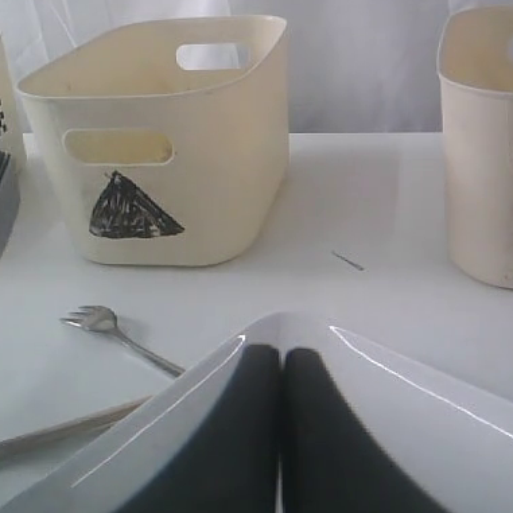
Does the plate near 484,443 appear on the left or right relative to the tool tip? -> right
Forward gap along the approach axis between gripper tips and the plate near 484,443? Report lengths in inches. No need to be exact. -> 7
How far is the chopstick near 55,436 from my fingertips? Report lengths in inches. No need to be exact. -> 12
Which side of the fingers is the metal fork near 115,329 on, and how far over? Report lengths in inches. No need to be exact. -> left: 5
